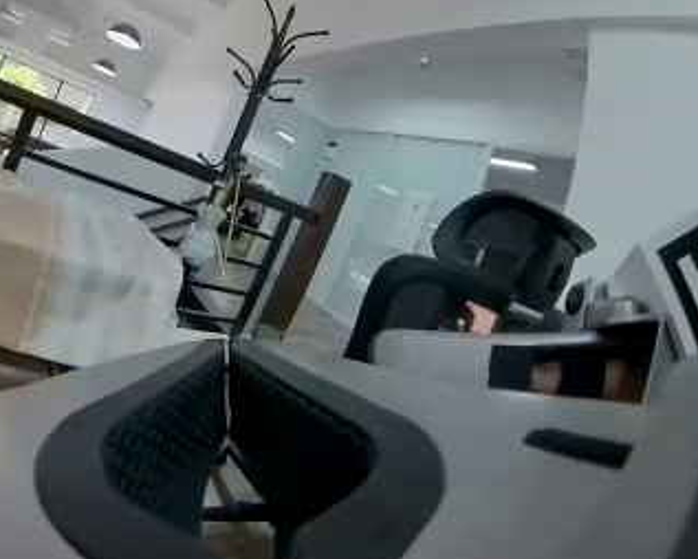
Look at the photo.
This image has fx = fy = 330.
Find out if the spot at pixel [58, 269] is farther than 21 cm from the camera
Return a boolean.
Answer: True
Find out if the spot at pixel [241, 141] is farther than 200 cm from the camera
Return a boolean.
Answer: False
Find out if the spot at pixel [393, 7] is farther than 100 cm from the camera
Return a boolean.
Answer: True
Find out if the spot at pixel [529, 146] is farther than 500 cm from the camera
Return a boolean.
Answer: False
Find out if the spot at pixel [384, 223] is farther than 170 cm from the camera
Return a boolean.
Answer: True
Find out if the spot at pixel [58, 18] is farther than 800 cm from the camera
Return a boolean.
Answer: False
